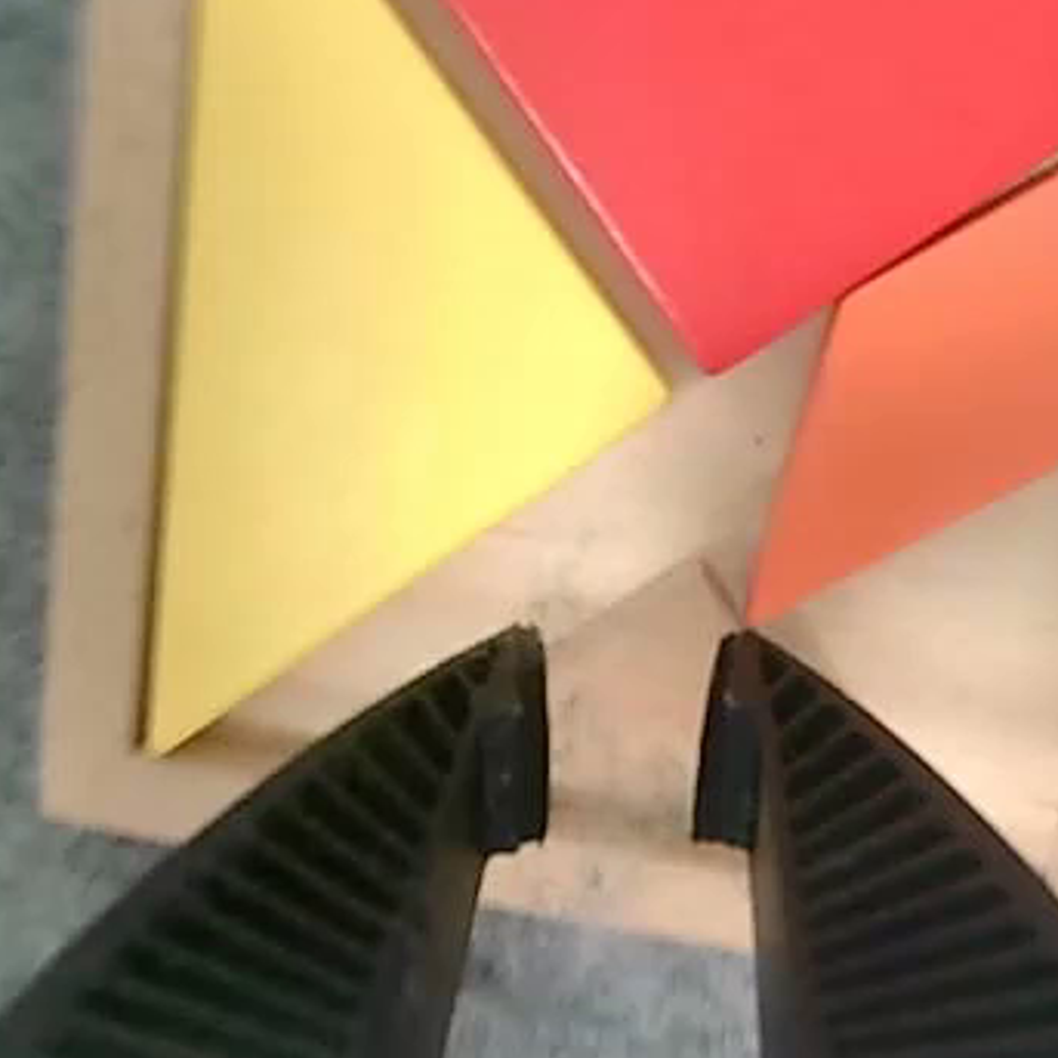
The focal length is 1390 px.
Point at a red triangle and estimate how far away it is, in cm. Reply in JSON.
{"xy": [778, 23], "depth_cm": 12.6}
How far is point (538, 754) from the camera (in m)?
0.117
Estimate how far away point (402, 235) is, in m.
0.133
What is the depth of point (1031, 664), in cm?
14.8
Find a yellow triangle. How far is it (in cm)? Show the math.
Position in the image: (350, 331)
Edges: (173, 268), (600, 297)
Apparent span = √((600 − 173)² + (297 − 268)²) = 428 px
Physical span ≈ 4.2 cm
Depth = focal length × physical span ÷ apparent span = 1390 × 4.2 ÷ 428 = 13.6 cm
